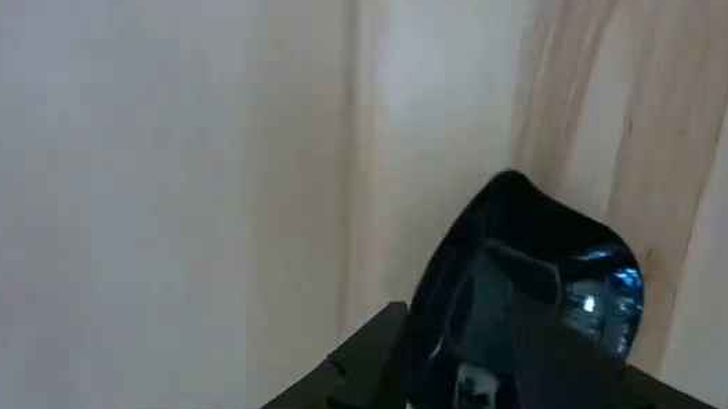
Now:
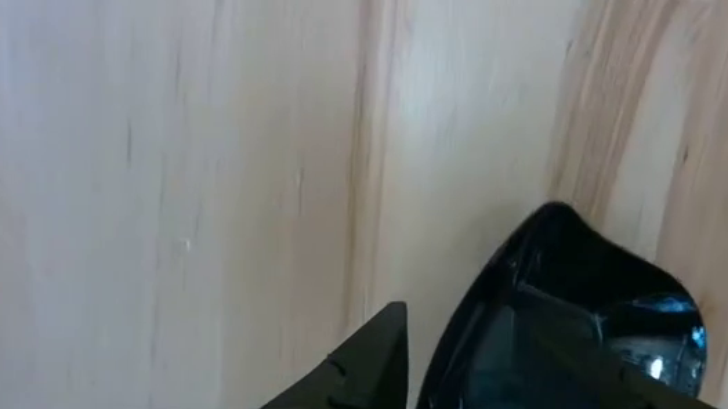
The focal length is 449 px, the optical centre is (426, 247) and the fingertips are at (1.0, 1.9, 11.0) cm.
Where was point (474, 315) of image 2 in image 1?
[448, 258]
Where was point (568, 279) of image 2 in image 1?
[525, 235]
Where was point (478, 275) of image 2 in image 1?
[450, 235]
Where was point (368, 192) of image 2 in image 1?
[359, 175]
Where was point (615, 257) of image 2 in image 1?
[568, 217]
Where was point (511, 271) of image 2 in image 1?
[478, 227]
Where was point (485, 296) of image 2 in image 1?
[457, 242]
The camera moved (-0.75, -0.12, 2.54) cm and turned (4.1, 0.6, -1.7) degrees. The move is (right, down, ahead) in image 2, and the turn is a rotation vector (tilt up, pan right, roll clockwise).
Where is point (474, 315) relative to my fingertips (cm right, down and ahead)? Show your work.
Same point in image 1: (448, 258)
Lens distortion: small
Without the rotation = (448, 258) rotated by (-4.1, -0.6, 1.7) degrees = (443, 291)
Shift in x = 443 − 474 = -31 px
Pixels from centre = 443 − 426 = 17 px
Depth = (focal length × move right − pixels from centre × move ahead) / shift = (449 × (-0.75) − 17 × 2.54) / (-31) = (-336.75 − 43.18) / (-31) = -379.93 / (-31) = 12.3 cm
Right of the camera = (x − centre x) × depth / focal length = (474 − 426) × 12.3 / 449 = 1.3 cm
Down from the camera = (y − centre y) × depth / focal length = (315 − 247) × 12.3 / 449 = 1.9 cm
From the fingertips = (right, down, depth) − fingertips = (1.3, 1.9, 12.3) − (1.0, 1.9, 11.0) = (0.3, 0.0, 1.3) cm
If I closed now, would that point be between the fingertips? maybe
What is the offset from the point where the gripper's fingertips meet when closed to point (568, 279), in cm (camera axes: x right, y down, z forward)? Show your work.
Same point in image 1: (525, 235)
Lens distortion: small
Without the rotation = (525, 235) rotated by (-4.1, -0.6, 1.7) degrees = (520, 270)
Shift in x = 520 − 568 = -48 px
Pixels from centre = 520 − 426 = 94 px
Depth = (focal length × move right − pixels from centre × move ahead) / shift = (449 × (-0.75) − 94 × 2.54) / (-48) = (-336.75 − 238.76) / (-48) = -575.51 / (-48) = 12.0 cm
Right of the camera = (x − centre x) × depth / focal length = (568 − 426) × 12.0 / 449 = 3.8 cm
Down from the camera = (y − centre y) × depth / focal length = (279 − 247) × 12.0 / 449 = 0.9 cm
From the fingertips = (right, down, depth) − fingertips = (3.8, 0.9, 12.0) − (1.0, 1.9, 11.0) = (2.8, -1.0, 1.0) cm
If I closed now, would that point be between the fingertips? maybe
